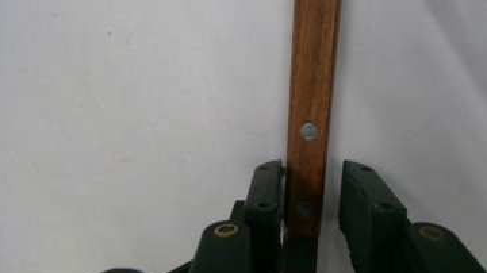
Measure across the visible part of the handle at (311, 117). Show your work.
True size ~ 1.2 cm
Edge pixels: (290, 116), (329, 118)
Size in the image = sqrt((329 - 290)**2 + (118 - 116)**2) = 39 px
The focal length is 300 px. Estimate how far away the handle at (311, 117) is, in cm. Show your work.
Depth = focal length * true size / size in the image = 300 * 1.2 / 39 = 9.2 cm
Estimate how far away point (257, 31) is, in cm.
10.6
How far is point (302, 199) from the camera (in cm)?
9.0
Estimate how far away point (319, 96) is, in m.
0.086
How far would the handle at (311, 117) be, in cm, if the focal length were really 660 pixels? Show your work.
Depth = focal length * true size / size in the image = 660 * 1.2 / 39 = 20.3 cm
